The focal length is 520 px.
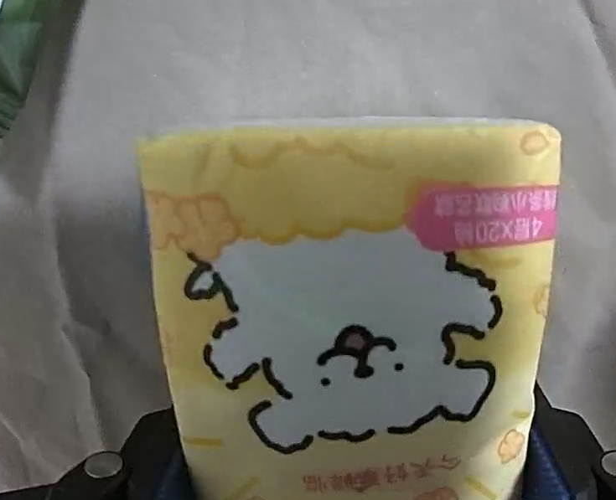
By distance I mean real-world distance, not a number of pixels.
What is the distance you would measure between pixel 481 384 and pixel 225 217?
4.3 centimetres

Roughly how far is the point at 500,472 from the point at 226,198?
61mm

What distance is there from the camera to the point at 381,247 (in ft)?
0.216

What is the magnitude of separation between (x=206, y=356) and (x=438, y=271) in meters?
0.035

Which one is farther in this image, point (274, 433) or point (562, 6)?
point (562, 6)

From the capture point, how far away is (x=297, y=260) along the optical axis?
6.7cm

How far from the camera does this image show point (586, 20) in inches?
4.26

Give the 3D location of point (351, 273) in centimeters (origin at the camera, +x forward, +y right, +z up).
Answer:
(6.7, 0.6, -0.3)

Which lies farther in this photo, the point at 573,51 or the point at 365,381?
the point at 573,51

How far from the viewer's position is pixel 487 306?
0.068 m

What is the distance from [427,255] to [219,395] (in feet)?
0.119

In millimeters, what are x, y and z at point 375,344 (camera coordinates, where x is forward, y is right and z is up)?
(69, 9, -13)

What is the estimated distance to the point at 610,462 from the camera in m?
0.068

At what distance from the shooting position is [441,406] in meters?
0.072

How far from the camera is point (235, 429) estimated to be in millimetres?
75

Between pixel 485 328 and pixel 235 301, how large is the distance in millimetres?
35

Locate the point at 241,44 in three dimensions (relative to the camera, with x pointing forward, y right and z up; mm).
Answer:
(112, -16, 47)

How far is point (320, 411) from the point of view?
7.3 cm

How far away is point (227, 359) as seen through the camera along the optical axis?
0.072m

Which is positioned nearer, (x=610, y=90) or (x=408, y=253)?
(x=408, y=253)
